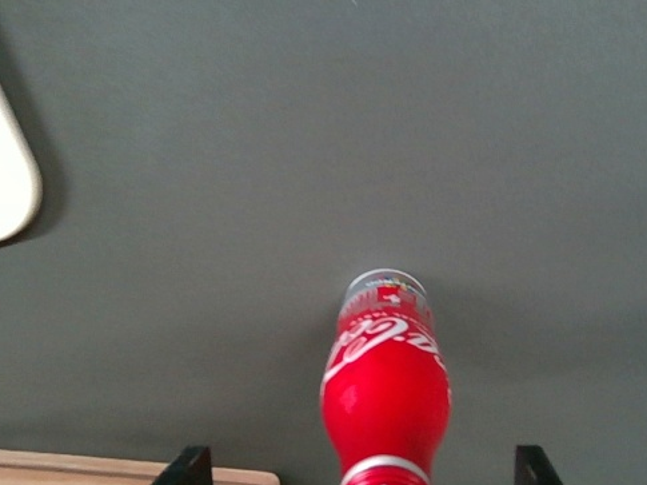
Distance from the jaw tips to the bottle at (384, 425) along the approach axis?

About 0.2 in.

